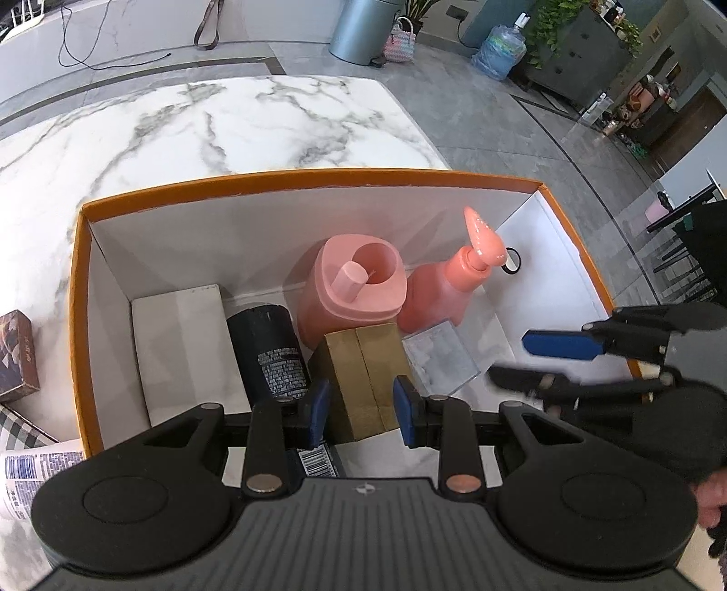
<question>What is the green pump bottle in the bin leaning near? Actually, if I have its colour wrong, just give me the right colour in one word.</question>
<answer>Pink</answer>
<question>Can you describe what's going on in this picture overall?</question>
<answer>A black gripper is poised over a white bin with an orange-brown rim, which holds boxes, a black cylindrical container, and pink items including a pump bottle. The bin sits on a white marble-patterned surface. Behind it is a room with a grey tiled floor, a large water bottle, some plants, and another black robotic hand at the right.</answer>
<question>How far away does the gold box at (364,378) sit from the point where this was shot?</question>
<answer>17.3 cm.</answer>
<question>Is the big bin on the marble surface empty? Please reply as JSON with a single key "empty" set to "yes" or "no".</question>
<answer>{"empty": "no"}</answer>
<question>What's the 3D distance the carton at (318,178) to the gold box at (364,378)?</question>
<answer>10.2 cm.</answer>
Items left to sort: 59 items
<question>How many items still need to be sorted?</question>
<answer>There are 59 items left to sort.</answer>
